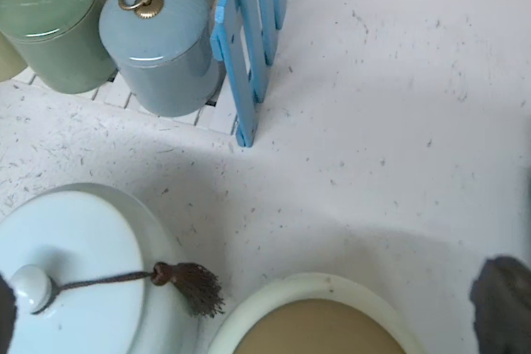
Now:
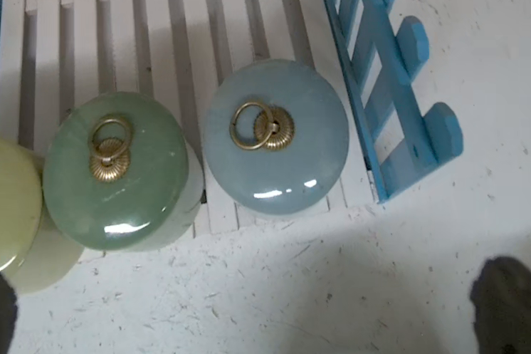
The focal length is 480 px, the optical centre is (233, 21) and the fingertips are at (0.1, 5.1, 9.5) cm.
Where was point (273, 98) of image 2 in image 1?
out of view
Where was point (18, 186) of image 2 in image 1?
out of view
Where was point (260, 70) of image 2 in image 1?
out of view
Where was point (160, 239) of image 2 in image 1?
[65, 84]
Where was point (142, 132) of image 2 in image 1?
out of view
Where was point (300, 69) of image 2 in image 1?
out of view
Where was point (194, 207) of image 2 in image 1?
[102, 80]
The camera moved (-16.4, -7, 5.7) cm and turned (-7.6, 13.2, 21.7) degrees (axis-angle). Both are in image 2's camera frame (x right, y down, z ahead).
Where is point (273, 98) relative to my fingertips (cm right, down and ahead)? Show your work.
Same point in image 1: out of view, so can't triangulate
Depth by eye ≈ 26.4 cm
Right of the camera ≈ 2.2 cm
Down from the camera ≈ 4.0 cm
Offset = (right, down, depth) − fingertips = (2.2, 4.0, 26.4) − (0.1, 5.1, 9.5) = (2.1, -1.1, 16.9) cm
Between the fingers? no
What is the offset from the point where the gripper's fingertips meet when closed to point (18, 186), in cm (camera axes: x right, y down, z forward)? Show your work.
Same point in image 1: out of view, so can't triangulate
Depth by eye ≈ 25.9 cm
Right of the camera ≈ -11.7 cm
Down from the camera ≈ 8.4 cm
Offset = (right, down, depth) − fingertips = (-11.7, 8.4, 25.9) − (0.1, 5.1, 9.5) = (-11.8, 3.3, 16.4) cm
Between the fingers? no
